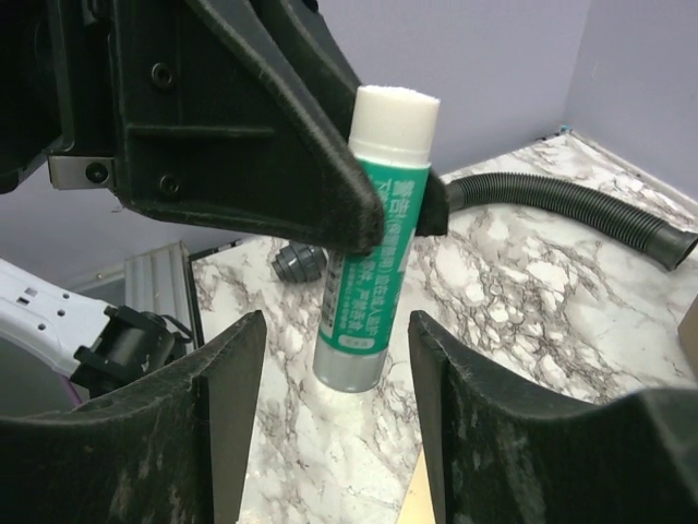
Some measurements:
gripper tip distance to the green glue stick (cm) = 8.0
